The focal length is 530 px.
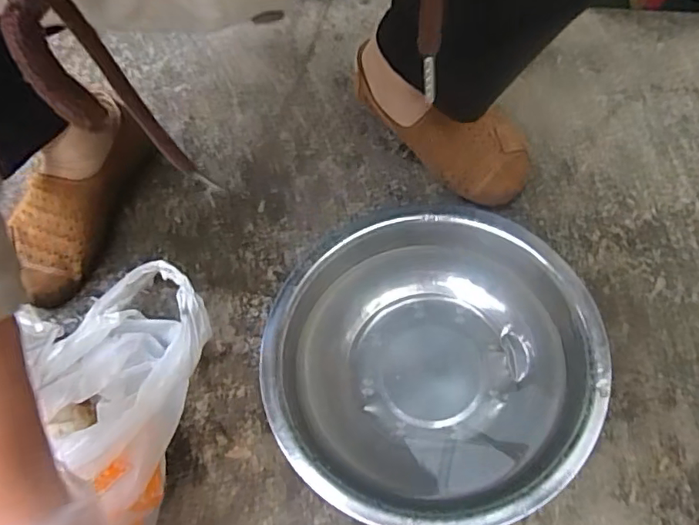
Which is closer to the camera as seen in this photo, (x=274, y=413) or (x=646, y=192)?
(x=274, y=413)

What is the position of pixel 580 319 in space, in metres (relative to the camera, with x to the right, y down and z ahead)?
(0.196, 0.048, 0.435)

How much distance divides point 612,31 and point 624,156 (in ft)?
0.657

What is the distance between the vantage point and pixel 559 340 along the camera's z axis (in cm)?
45.6

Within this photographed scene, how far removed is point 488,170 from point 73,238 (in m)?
0.415

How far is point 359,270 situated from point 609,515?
0.997 feet

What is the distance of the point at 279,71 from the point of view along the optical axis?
69.5cm

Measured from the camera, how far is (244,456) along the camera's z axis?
0.469 m

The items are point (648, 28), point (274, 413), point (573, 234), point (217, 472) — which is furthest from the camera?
point (648, 28)

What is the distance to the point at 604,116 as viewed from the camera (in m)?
0.623

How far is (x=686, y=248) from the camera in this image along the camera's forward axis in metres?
0.525

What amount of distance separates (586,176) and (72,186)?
1.741 ft

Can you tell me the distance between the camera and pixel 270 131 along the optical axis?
0.650m

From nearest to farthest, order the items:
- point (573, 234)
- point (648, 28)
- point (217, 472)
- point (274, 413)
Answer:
point (274, 413), point (217, 472), point (573, 234), point (648, 28)

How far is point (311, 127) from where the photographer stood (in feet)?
2.125

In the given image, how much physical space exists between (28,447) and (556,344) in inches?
15.43

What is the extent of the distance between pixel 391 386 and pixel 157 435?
200mm

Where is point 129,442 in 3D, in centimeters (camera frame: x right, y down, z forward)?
(-16.8, 13.9, 41.3)

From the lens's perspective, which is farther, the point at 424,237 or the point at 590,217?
the point at 590,217

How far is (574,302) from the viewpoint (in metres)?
0.442

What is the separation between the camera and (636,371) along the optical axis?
1.549 ft

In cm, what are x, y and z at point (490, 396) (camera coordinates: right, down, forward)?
(12.7, 12.0, 46.2)
